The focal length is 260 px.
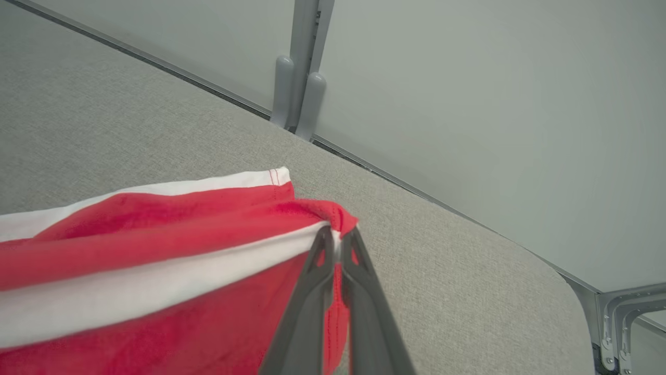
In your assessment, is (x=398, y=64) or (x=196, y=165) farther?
(x=398, y=64)

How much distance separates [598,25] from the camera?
11.45 inches

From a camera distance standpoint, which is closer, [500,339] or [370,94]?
[500,339]

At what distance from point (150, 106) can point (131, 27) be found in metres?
0.559

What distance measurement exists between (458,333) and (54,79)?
424 mm

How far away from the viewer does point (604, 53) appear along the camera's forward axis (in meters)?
0.309

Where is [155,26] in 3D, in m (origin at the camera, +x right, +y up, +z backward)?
(-0.391, 0.403, -0.544)

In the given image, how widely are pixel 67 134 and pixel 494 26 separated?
19.34 inches

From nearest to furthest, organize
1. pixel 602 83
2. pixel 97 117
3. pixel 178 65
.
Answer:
1. pixel 97 117
2. pixel 602 83
3. pixel 178 65

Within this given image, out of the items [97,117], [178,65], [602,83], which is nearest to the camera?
[97,117]

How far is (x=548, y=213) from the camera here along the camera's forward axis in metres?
0.554

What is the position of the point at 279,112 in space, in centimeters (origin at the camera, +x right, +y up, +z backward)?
(-12.6, 22.6, -59.8)

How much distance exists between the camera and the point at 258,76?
0.559 meters

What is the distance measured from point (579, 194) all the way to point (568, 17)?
34.0 centimetres

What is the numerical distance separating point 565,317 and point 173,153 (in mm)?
418

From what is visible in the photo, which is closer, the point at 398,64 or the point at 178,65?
the point at 398,64

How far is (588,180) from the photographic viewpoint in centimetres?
45.8

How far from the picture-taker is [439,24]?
1.184ft

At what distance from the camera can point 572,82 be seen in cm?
35.0

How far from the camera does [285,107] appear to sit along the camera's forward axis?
58.1 cm

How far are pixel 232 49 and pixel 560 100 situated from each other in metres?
0.597

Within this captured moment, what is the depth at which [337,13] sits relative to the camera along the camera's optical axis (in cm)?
40.1

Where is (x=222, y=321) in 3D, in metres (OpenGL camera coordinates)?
(-0.065, -0.066, -0.150)
